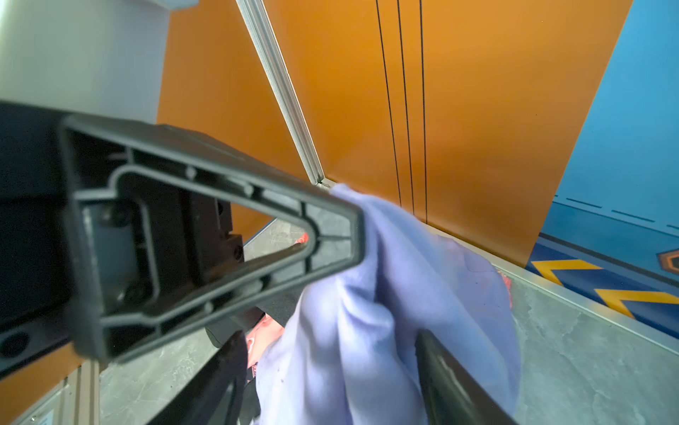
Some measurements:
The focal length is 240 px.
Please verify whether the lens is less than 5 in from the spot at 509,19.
no

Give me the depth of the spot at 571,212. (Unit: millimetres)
340 mm

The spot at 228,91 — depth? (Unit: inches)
22.9 in

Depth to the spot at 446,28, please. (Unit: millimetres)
318 mm

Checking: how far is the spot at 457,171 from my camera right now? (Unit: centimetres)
43.8 cm

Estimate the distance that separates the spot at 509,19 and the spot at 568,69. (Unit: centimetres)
8.3 cm

